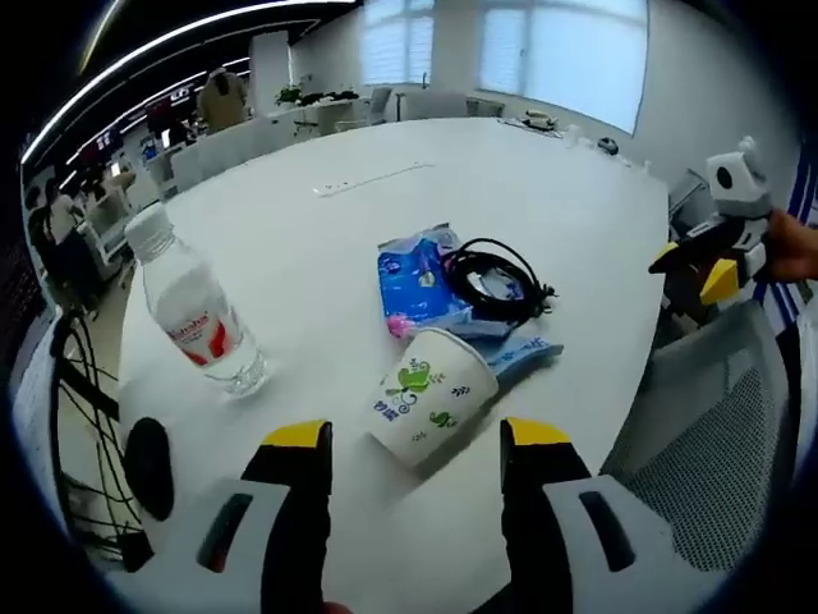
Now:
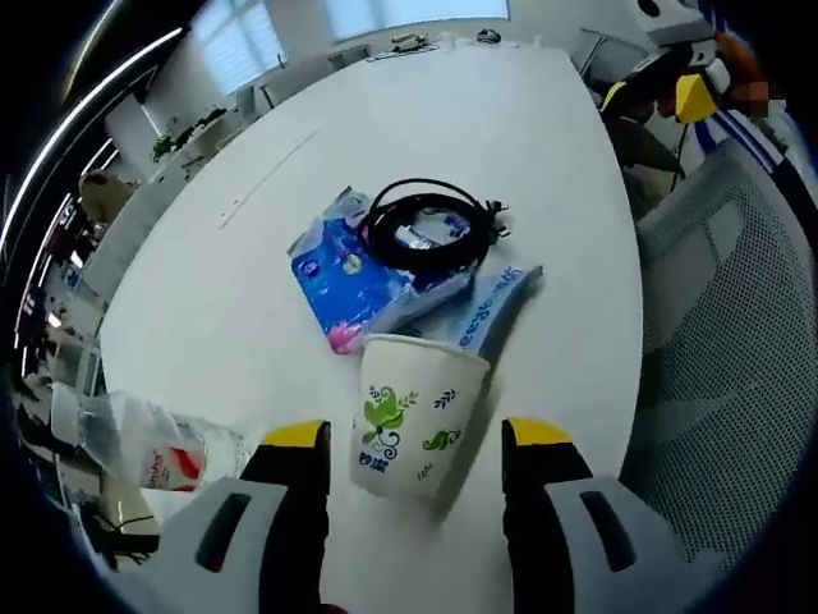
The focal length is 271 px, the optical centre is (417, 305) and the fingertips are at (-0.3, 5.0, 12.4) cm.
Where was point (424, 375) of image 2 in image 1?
[455, 367]
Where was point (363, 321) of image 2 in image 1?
[418, 322]
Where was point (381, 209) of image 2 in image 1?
[466, 252]
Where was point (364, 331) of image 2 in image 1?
[419, 326]
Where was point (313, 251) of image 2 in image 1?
[401, 255]
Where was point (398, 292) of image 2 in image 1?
[456, 311]
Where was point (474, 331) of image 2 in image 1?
[496, 365]
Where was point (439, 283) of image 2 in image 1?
[485, 322]
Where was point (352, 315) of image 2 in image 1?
[412, 313]
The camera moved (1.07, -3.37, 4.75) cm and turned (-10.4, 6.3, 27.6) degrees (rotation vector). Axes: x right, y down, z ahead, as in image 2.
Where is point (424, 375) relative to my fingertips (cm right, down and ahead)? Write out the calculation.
In image 1: (455, 367)
Lens distortion: small
With the camera's turn undone = (455, 367) rotated by (10.4, -6.3, -27.6) degrees = (438, 301)
Shift in y = 301 - 375 = -74 px
Pixels from centre = 301 - 305 = -4 px
Depth = (focal length · move down - pixels from centre · move ahead) / shift = (271 · (-3.37) - (-4) · 4.75) / (-74) = (-913.27 - (-19)) / (-74) = -894.27 / (-74) = 12.1 cm
Right of the camera = (x - centre x) · depth / focal length = (424 - 417) · 12.1 / 271 = 0.3 cm
Down from the camera = (y - centre y) · depth / focal length = (375 - 305) · 12.1 / 271 = 3.1 cm
From the fingertips = (right, down, depth) - fingertips = (0.3, 3.1, 12.1) - (-0.3, 5.0, 12.4) = (0.6, -1.9, -0.3) cm
Would closing now pinch that exact spot? no
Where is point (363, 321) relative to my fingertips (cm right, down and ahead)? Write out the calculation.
In image 1: (418, 322)
Lens distortion: small
With the camera's turn undone = (418, 322) rotated by (10.4, -6.3, -27.6) degrees = (385, 279)
Shift in y = 279 - 321 = -42 px
Pixels from centre = 279 - 305 = -26 px
Depth = (focal length · move down - pixels from centre · move ahead) / shift = (271 · (-3.37) - (-26) · 4.75) / (-42) = (-913.27 - (-123.5)) / (-42) = -789.77 / (-42) = 18.8 cm
Right of the camera = (x - centre x) · depth / focal length = (363 - 417) · 18.8 / 271 = -3.7 cm
Down from the camera = (y - centre y) · depth / focal length = (321 - 305) · 18.8 / 271 = 1.1 cm
From the fingertips = (right, down, depth) - fingertips = (-3.7, 1.1, 18.8) - (-0.3, 5.0, 12.4) = (-3.4, -3.9, 6.4) cm
Would closing now pinch that exact spot? no
